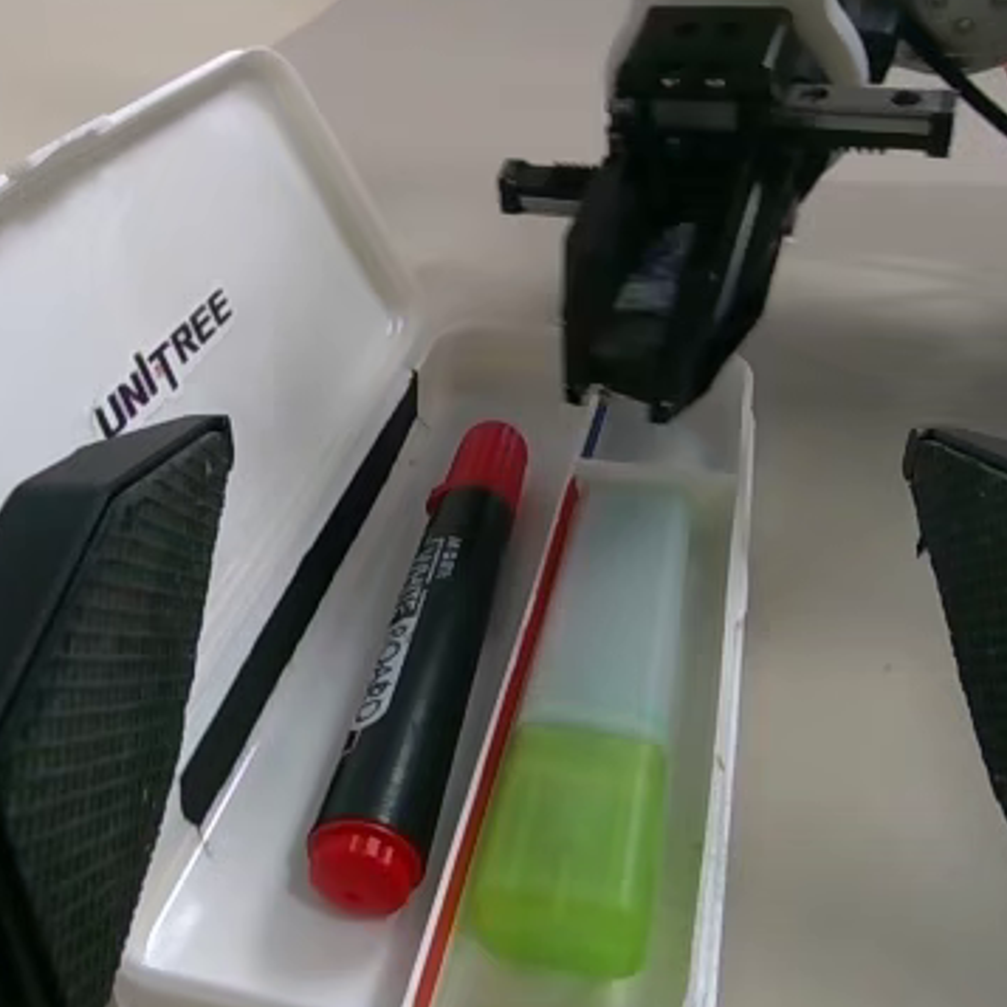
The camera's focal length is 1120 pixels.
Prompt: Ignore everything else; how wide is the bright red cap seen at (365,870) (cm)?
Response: Approx. 1.8 centimetres

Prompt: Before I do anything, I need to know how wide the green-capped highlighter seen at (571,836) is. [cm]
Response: Approx. 2.7 centimetres

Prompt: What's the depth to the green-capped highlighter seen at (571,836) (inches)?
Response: Approx. 7.1 inches

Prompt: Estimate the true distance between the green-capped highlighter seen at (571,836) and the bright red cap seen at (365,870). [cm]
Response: Approx. 3.3 centimetres

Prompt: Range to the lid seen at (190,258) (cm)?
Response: Approx. 22.1 centimetres

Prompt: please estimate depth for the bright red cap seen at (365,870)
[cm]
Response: Approx. 17.6 centimetres

